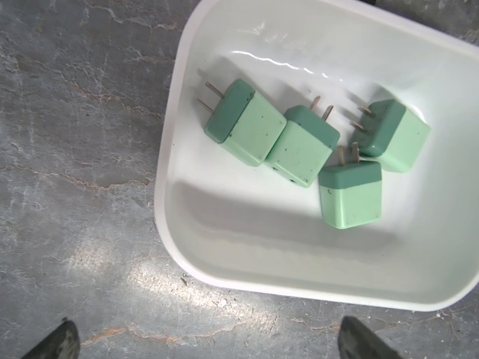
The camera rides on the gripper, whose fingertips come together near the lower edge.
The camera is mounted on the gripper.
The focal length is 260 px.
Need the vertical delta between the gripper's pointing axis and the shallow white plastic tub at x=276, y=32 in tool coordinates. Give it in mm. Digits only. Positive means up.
+104
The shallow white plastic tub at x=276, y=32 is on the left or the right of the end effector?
right
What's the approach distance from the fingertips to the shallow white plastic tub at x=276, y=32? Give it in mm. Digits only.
138
